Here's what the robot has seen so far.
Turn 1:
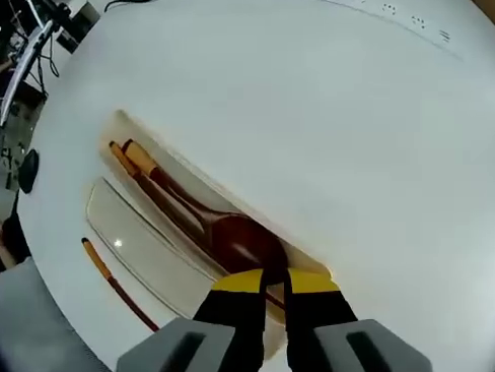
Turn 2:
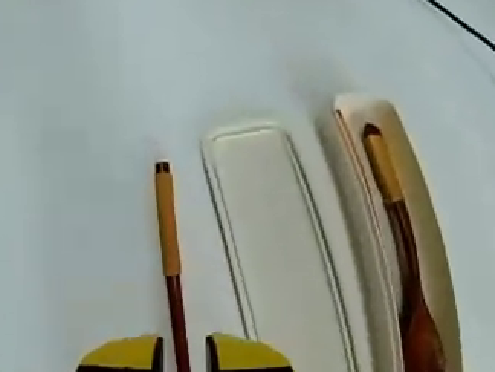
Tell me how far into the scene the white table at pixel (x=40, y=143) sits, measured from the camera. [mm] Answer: The white table at pixel (x=40, y=143) sits about 168 mm away.
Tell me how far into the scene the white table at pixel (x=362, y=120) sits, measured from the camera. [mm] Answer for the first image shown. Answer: Roughly 149 mm from the viewpoint.
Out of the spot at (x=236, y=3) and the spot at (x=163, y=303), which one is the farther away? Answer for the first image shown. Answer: That would be the spot at (x=236, y=3).
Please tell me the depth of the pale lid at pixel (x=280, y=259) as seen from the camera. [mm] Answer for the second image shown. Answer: I'd estimate 168 mm.
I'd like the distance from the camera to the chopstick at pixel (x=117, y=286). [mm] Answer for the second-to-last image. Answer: That's 179 mm.
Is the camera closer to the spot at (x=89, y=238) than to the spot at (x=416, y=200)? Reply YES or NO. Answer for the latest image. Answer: YES
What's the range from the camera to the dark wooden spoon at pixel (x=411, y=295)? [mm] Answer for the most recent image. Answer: Roughly 165 mm.
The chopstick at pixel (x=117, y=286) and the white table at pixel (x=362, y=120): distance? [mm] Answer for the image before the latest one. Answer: The distance is about 281 mm.
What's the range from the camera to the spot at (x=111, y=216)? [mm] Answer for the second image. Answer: It's roughly 160 mm from the lens.
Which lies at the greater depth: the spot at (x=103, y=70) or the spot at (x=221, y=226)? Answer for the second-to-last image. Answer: The spot at (x=103, y=70) is further away.
